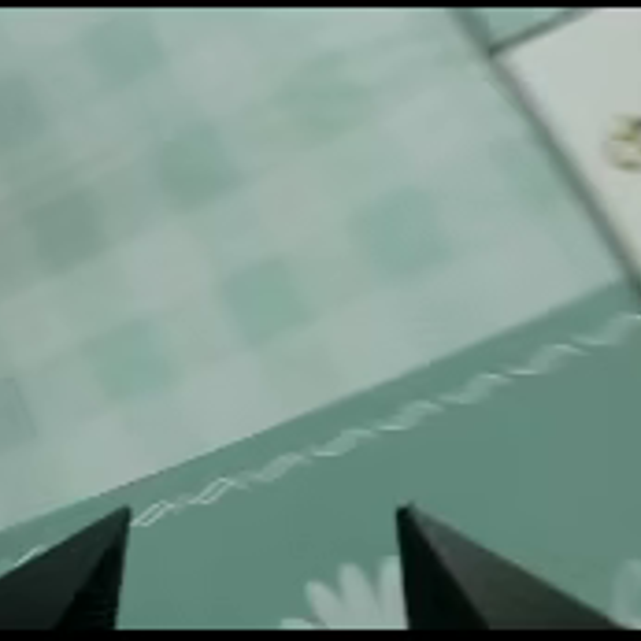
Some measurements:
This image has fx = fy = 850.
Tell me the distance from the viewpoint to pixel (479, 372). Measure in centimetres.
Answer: approx. 41.0 centimeters
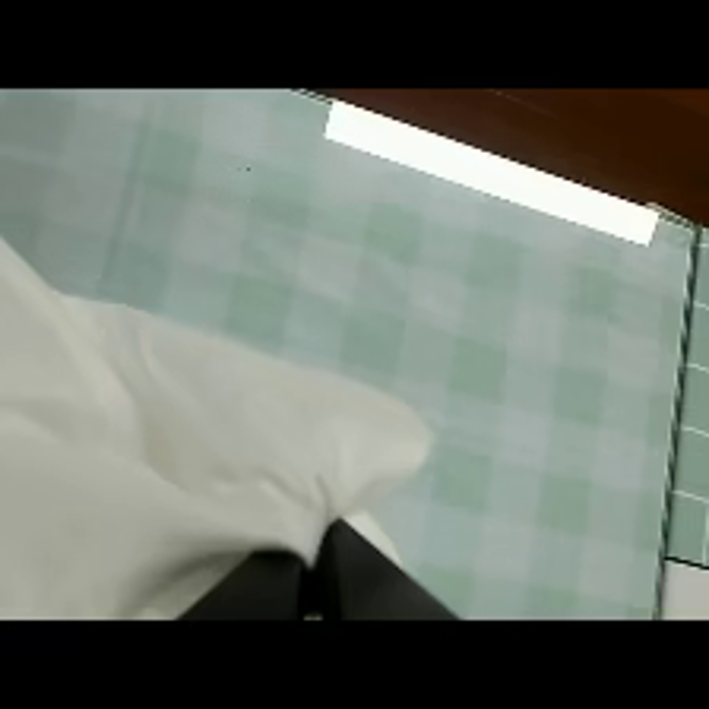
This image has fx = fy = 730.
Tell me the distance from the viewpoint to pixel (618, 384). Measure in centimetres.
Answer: approx. 53.3 centimeters
